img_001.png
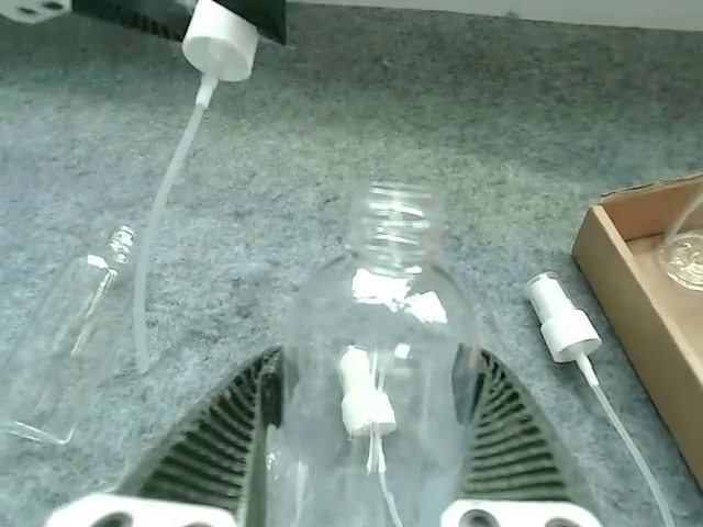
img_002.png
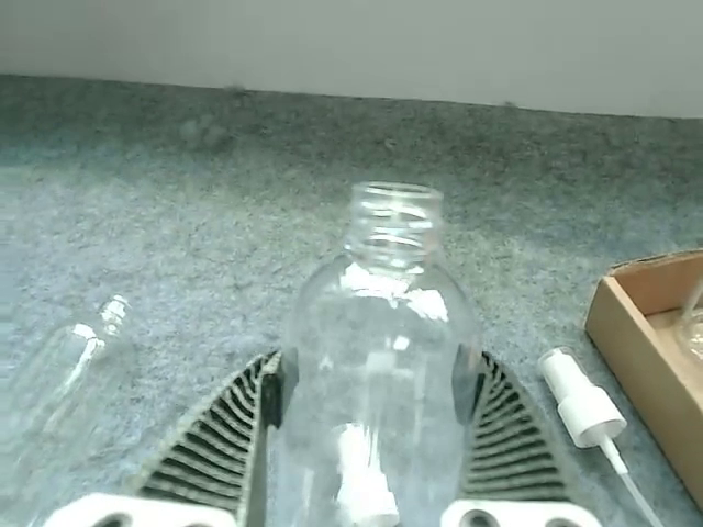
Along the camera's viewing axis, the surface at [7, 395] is 0.255 m out.
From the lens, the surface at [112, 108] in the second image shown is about 0.450 m away.
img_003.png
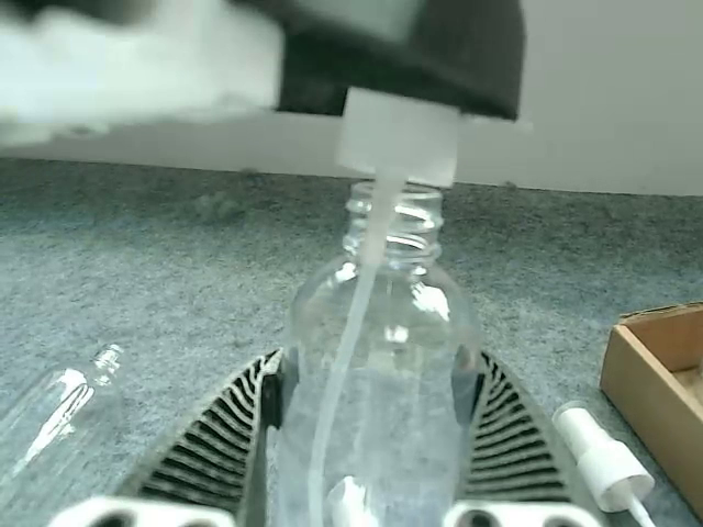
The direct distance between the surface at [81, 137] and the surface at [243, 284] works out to 0.326 m.
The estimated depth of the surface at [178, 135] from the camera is 0.496 m.
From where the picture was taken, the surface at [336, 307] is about 0.111 m away.
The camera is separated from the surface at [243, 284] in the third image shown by 0.337 m.
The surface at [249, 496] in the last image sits 0.085 m from the camera.
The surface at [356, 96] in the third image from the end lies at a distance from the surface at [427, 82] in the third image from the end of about 0.053 m.
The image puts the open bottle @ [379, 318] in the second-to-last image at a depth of 0.125 m.
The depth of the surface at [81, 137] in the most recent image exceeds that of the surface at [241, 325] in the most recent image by 0.225 m.
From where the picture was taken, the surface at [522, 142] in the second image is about 0.374 m away.
